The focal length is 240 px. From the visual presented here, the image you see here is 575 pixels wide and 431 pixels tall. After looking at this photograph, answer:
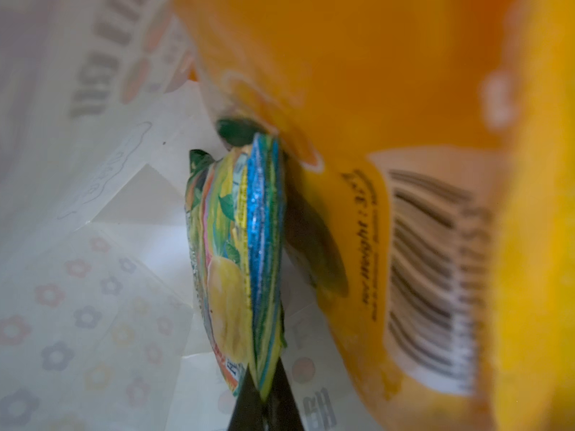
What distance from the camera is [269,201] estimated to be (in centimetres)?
7.4

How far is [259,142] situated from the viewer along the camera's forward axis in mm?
74

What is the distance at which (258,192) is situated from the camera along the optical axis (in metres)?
0.074

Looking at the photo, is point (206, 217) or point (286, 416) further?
point (206, 217)

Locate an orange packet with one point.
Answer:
(418, 168)

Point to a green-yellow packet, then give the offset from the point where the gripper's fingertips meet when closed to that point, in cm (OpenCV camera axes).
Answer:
(231,261), offset (-0.9, -4.2, -1.1)

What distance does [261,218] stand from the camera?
74 millimetres

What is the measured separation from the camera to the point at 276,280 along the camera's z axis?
0.077 m

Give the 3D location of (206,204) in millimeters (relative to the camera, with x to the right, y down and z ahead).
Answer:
(-32, -4, 91)

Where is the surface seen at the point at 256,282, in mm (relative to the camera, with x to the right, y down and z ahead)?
(-10, 20, 74)

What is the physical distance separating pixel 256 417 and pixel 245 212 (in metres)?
0.052

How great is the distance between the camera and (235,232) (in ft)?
0.253

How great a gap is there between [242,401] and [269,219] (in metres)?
0.049

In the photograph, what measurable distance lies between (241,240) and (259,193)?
1.5 centimetres

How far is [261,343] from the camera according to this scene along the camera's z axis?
2.95 inches

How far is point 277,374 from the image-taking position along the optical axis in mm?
75
